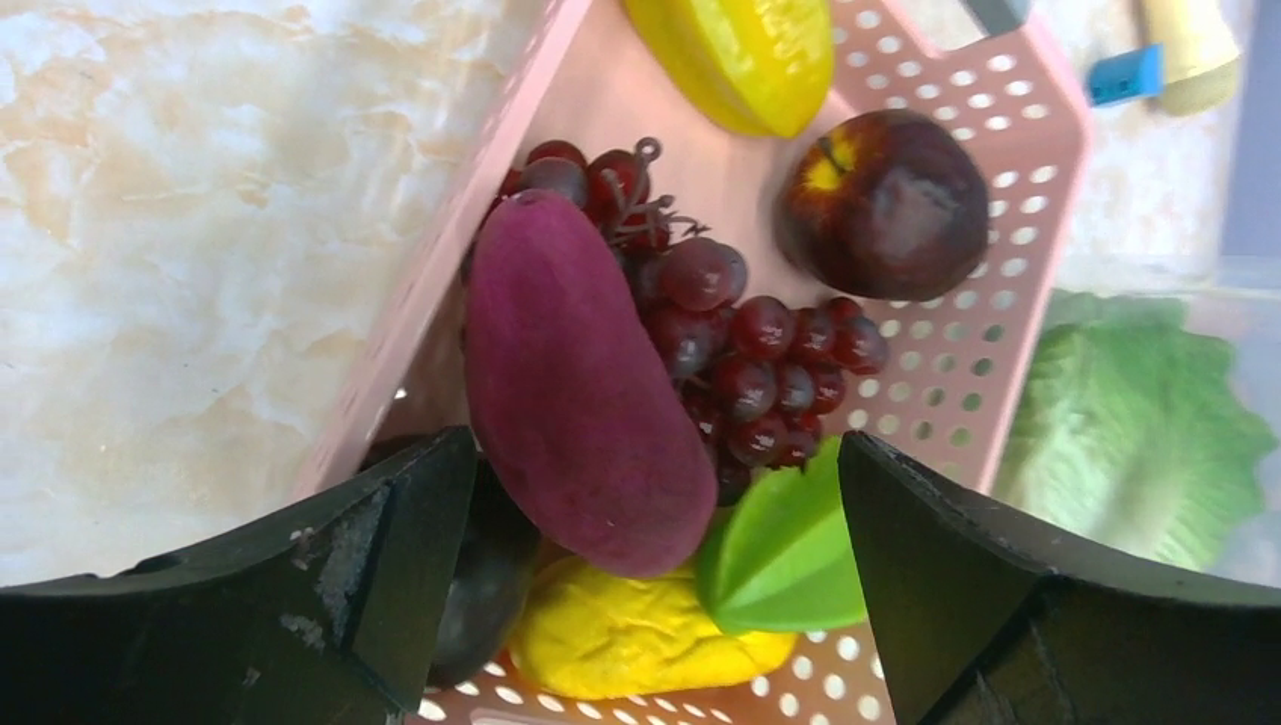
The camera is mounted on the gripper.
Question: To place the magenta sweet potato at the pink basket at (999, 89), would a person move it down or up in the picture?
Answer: up

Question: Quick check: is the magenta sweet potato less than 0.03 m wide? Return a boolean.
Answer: false

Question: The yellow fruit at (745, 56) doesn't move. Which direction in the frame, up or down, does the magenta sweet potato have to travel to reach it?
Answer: up

